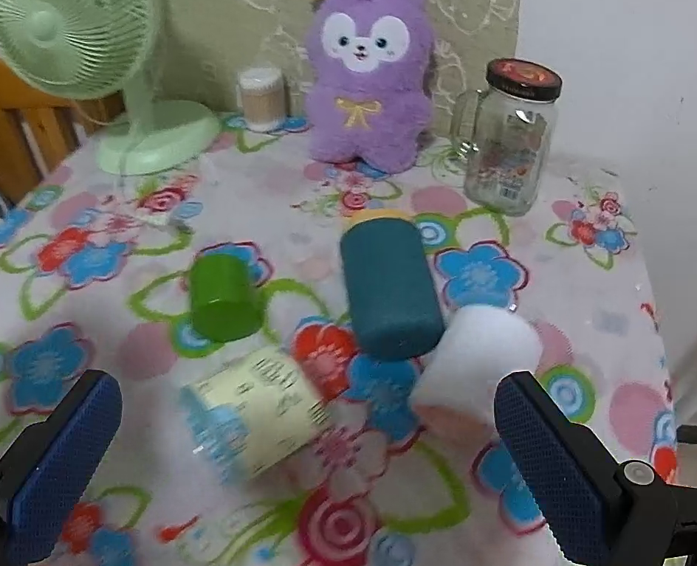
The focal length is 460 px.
depth of the spot at pixel (587, 513) = 6.9 cm
more distant: the spot at pixel (588, 120) or the spot at pixel (293, 511) = the spot at pixel (588, 120)
camera depth of the spot at pixel (468, 313) = 26.5 cm
closer to viewer the spot at pixel (599, 402) vs the spot at pixel (497, 46) = the spot at pixel (599, 402)
depth reading for the spot at pixel (77, 332) = 32.8 cm
